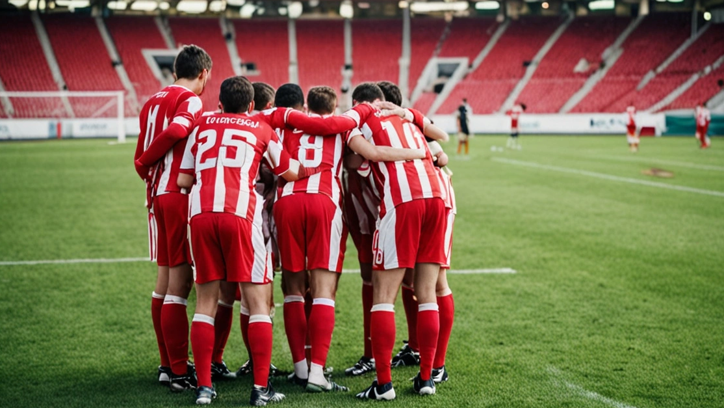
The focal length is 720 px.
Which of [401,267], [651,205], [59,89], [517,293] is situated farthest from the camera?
[59,89]

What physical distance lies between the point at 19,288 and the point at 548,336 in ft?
17.8

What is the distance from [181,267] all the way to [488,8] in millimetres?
51611

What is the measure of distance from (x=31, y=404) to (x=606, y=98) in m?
43.7

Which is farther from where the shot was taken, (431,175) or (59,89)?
(59,89)

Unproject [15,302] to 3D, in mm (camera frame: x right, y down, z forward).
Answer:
(-3345, 954, 7108)

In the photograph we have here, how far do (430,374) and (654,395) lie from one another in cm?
141

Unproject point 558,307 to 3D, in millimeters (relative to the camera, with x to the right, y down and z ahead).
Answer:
(1857, 976, 6803)

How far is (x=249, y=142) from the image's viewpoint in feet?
14.7

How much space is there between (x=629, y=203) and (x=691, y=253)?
178 inches

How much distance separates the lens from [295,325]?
188 inches

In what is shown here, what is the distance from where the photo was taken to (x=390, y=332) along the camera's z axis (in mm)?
4537

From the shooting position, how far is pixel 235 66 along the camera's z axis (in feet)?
158

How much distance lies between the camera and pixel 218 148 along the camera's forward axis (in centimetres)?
445

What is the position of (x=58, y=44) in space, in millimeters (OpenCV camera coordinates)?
(-19416, -10207, 46771)

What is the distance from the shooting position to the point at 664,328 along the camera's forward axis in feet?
19.9

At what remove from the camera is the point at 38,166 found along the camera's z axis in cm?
2186

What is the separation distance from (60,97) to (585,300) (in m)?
40.1

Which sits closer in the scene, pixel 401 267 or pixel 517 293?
pixel 401 267

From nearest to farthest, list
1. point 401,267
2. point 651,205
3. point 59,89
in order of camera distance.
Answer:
1. point 401,267
2. point 651,205
3. point 59,89

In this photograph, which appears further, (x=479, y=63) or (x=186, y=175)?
(x=479, y=63)

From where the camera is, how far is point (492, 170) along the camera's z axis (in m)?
20.4

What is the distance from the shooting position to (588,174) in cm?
1856
